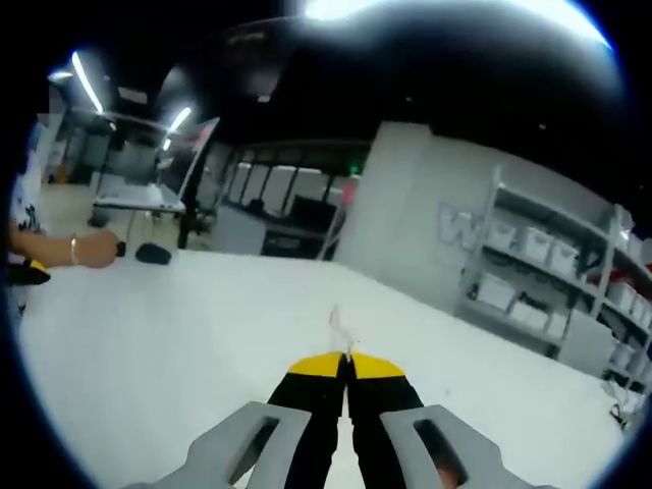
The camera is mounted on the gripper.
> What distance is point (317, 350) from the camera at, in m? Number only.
0.339
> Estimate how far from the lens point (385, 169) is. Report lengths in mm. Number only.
2654
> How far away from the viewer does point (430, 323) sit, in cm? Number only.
65.1
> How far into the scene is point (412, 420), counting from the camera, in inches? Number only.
2.0
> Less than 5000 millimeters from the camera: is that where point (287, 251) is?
Yes
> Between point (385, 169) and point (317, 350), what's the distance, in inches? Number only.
106.9
